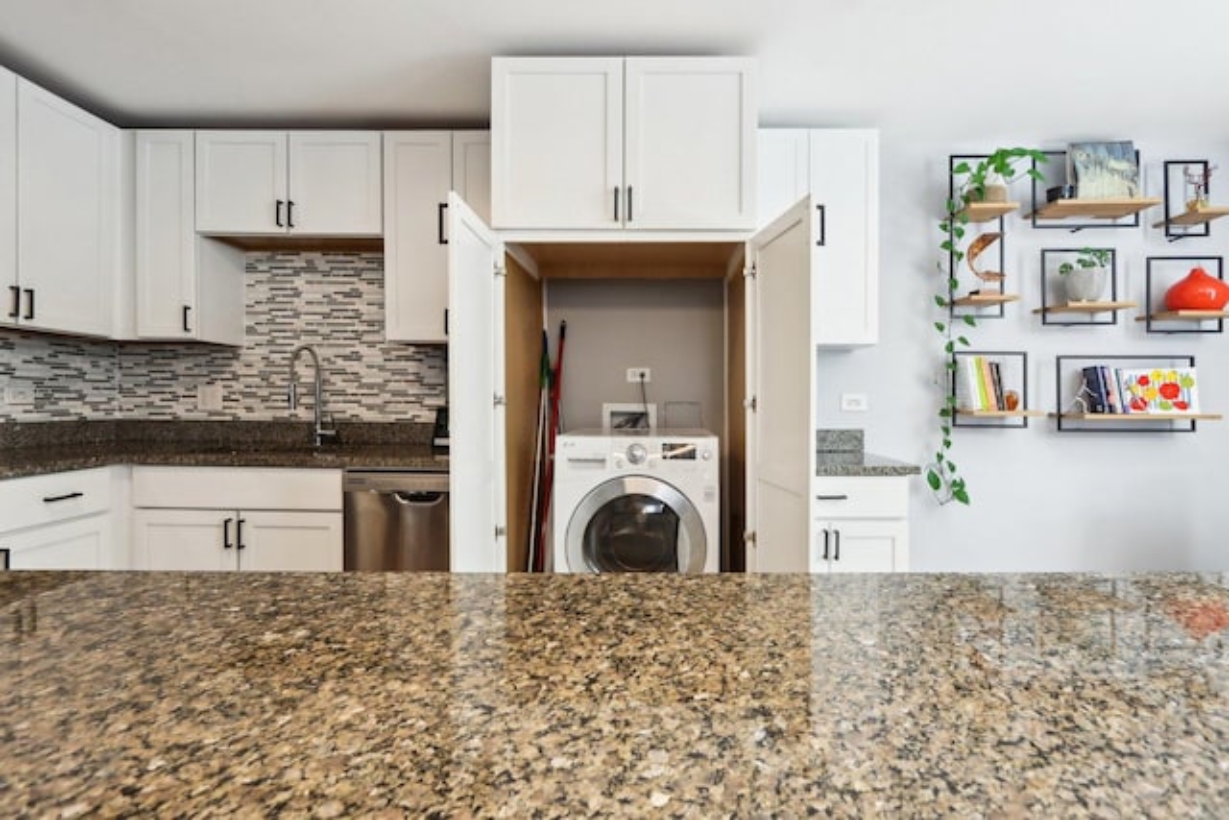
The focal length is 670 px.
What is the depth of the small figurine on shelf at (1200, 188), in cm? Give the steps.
Endpoints: (1195, 164), (1198, 210)
Actual span ~ 22.4 cm
Span in pixels = sqrt((1198 - 1195)**2 + (210 - 164)**2) = 46 px
Distance from the camera = focal length * actual span / span in pixels = 670 * 22.4 / 46 = 326.3 cm
